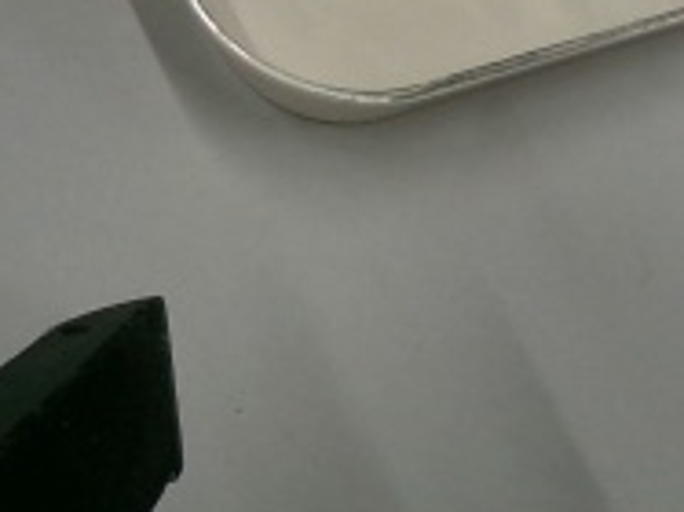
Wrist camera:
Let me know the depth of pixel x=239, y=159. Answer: I'd say 5.9 in.
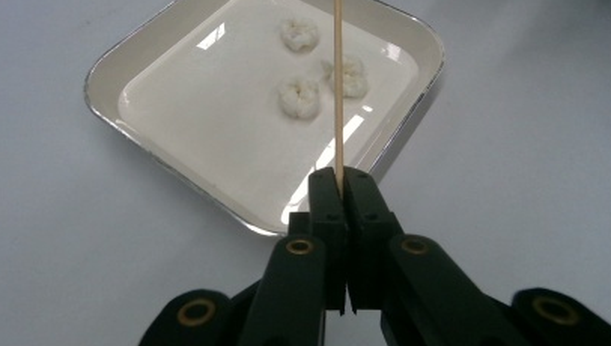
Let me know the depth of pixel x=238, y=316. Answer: I'd say 2.4 in.
